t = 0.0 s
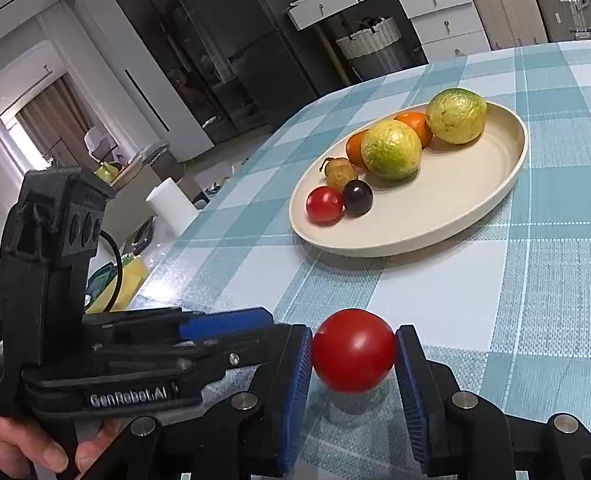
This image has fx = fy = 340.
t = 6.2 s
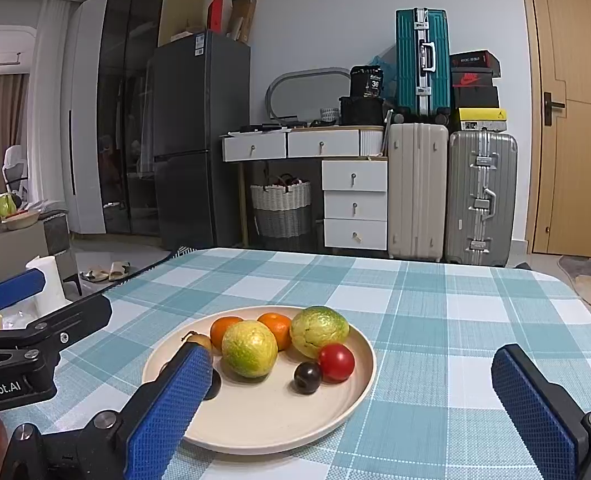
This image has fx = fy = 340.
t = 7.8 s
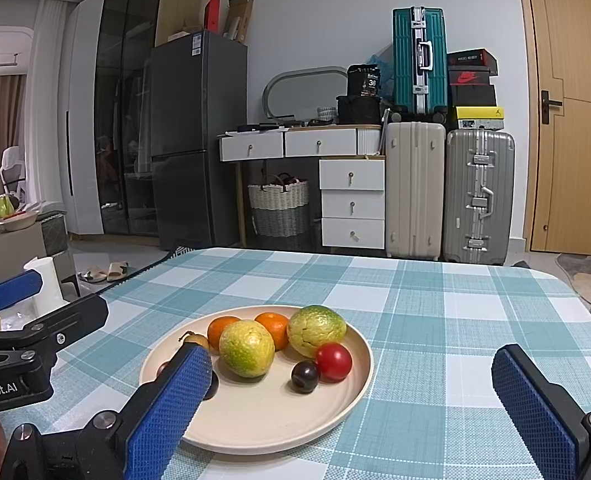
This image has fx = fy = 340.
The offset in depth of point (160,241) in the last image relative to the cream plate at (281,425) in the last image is 2.2 m.
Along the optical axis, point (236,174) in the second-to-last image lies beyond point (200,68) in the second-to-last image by 0.3 m.
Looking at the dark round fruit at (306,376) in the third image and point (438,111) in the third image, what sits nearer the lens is the dark round fruit at (306,376) in the third image.
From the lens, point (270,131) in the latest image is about 1.8 m away.
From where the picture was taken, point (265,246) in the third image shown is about 2.0 m away.
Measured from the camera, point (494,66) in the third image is 1.5 m away.
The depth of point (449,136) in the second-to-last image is 1.5 m.
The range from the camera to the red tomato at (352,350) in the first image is 0.1 m.
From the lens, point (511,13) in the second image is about 1.5 m away.
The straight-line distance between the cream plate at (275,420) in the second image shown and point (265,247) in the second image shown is 1.8 m.
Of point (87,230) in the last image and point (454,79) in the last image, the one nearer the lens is point (454,79) in the last image.
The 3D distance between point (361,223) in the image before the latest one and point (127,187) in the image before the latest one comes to 2.0 m.
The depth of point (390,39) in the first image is 1.6 m.
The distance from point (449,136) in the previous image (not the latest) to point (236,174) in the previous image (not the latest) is 1.4 m.
